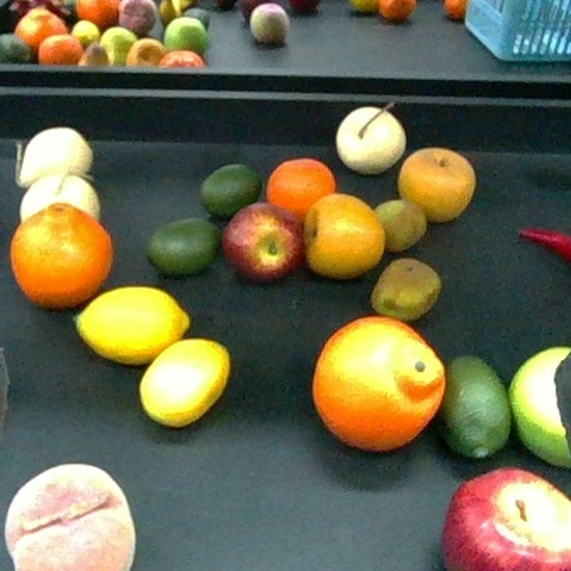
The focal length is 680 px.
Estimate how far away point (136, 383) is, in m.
0.583
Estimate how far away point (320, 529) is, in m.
0.467
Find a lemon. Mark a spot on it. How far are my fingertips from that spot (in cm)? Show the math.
Where the fingertips would meet: at (274, 376), depth ≈ 10.0 cm
Lemon: at (187, 381), depth ≈ 53.7 cm
Forward = object depth - fingertip depth = 53.7 - 10.0 = 43.7 cm
Right of the fingertips ≈ -3.4 cm
Down from the fingertips ≈ 10.2 cm
Distance = √(forward² + right² + down²) = √(43.7² + (-3.4)² + 10.2²) = 45.0 cm
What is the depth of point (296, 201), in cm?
77.3
